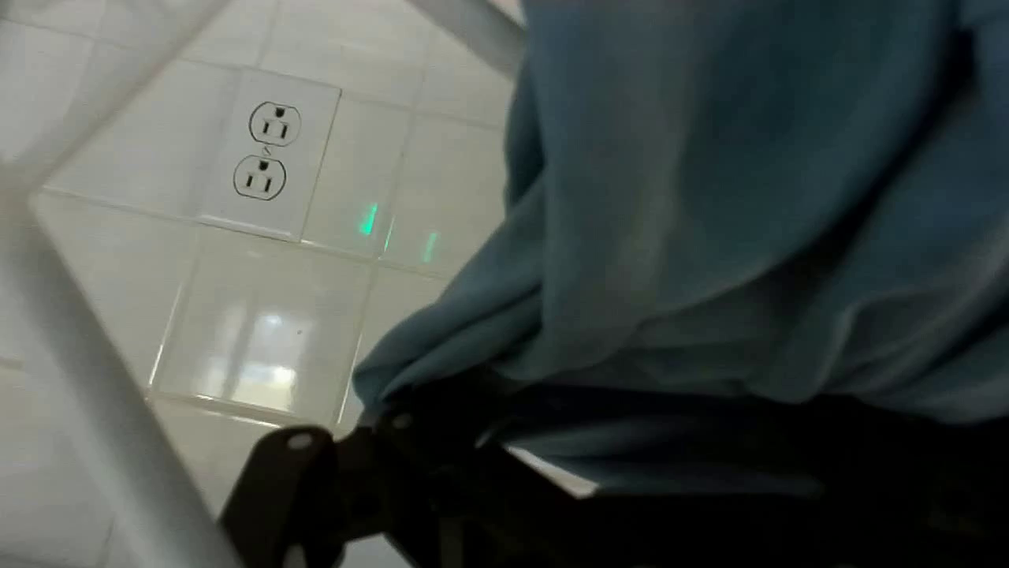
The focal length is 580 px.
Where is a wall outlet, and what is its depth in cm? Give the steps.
Location: (261, 180)
Edges: (247, 231), (289, 77)
Size in the image = sqrt((289 - 247)**2 + (231 - 77)**2) = 160 px
Real size ~ 11.0 cm
Depth = focal length * real size / size in the image = 580 * 11.0 / 160 = 39.9 cm
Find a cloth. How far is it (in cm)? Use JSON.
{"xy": [744, 251], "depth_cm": 8.8}
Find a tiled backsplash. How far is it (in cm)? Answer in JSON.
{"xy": [243, 316], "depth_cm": 37.6}
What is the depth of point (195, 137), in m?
0.39
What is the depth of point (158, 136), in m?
0.39
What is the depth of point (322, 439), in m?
0.11
